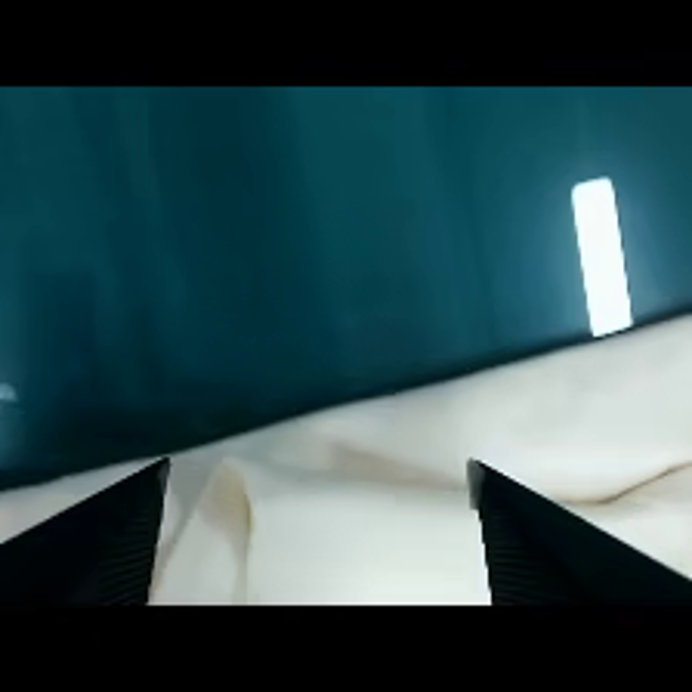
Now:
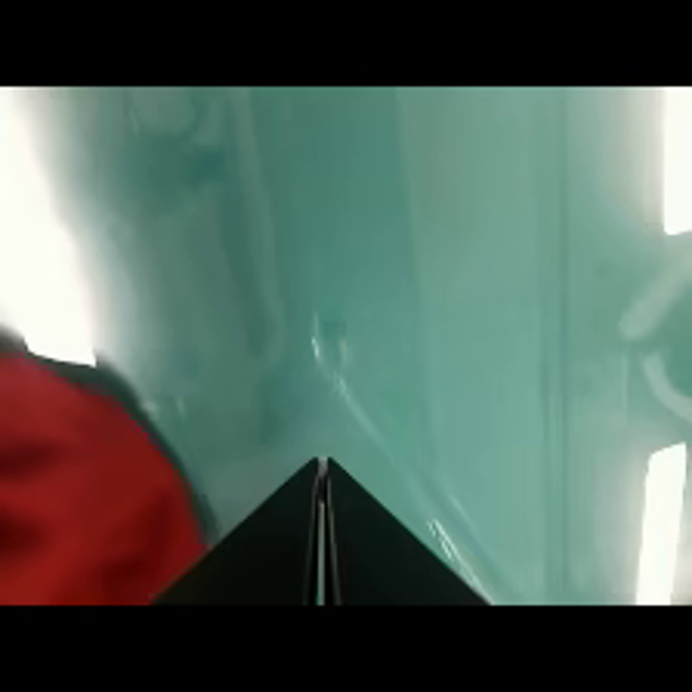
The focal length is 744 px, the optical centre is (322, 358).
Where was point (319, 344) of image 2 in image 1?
out of view
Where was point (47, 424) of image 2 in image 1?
out of view
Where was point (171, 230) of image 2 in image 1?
out of view
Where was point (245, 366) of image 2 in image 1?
out of view
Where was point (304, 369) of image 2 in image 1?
out of view
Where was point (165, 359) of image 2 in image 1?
out of view
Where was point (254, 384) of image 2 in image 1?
out of view
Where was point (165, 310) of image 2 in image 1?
out of view
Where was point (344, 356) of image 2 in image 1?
out of view
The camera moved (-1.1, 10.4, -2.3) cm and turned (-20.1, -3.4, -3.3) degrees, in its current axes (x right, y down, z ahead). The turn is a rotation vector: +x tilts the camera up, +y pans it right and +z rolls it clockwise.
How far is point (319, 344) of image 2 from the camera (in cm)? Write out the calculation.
In image 1: out of view, so can't triangulate
Depth ≈ 35.5 cm
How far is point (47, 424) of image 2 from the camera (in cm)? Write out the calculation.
In image 1: out of view, so can't triangulate
Depth ≈ 33.0 cm
